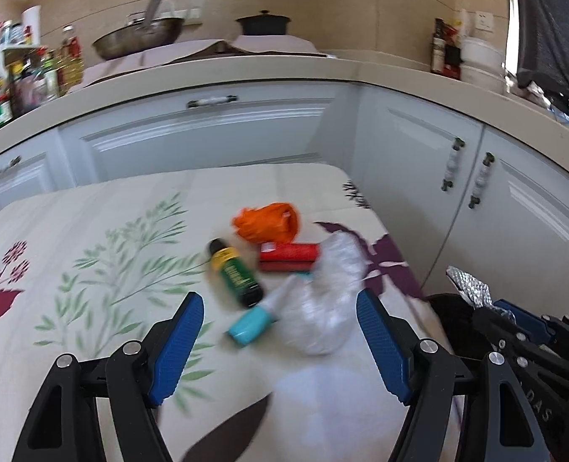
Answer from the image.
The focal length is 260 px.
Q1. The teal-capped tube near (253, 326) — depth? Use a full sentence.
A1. Along the camera's viewing axis, the teal-capped tube near (253, 326) is 163 millimetres out.

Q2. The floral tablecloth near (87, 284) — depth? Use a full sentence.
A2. Along the camera's viewing axis, the floral tablecloth near (87, 284) is 194 millimetres out.

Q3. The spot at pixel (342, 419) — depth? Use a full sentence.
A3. Along the camera's viewing axis, the spot at pixel (342, 419) is 121 millimetres out.

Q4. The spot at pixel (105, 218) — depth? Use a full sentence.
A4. Along the camera's viewing axis, the spot at pixel (105, 218) is 281 millimetres out.

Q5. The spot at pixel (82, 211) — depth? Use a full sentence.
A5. Along the camera's viewing axis, the spot at pixel (82, 211) is 296 millimetres out.

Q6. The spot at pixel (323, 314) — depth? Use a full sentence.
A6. Along the camera's viewing axis, the spot at pixel (323, 314) is 147 millimetres out.

